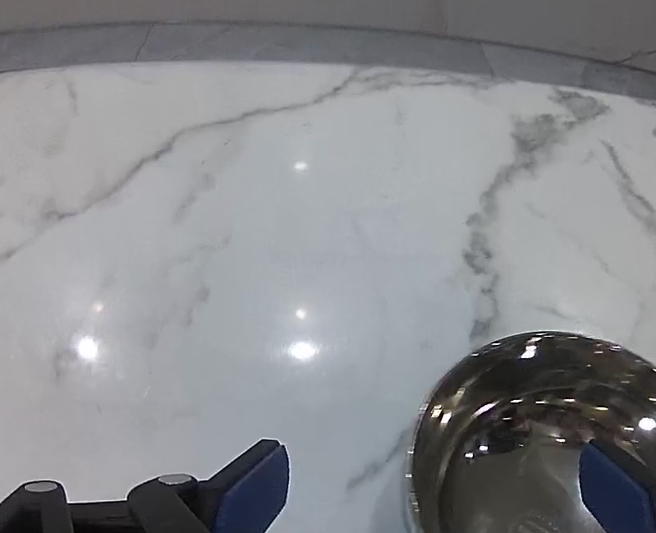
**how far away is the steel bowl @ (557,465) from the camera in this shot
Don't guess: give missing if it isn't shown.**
About 9.2 inches.

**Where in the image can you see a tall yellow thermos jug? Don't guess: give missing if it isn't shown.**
missing

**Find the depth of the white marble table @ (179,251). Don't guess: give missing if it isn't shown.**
About 13.4 inches.

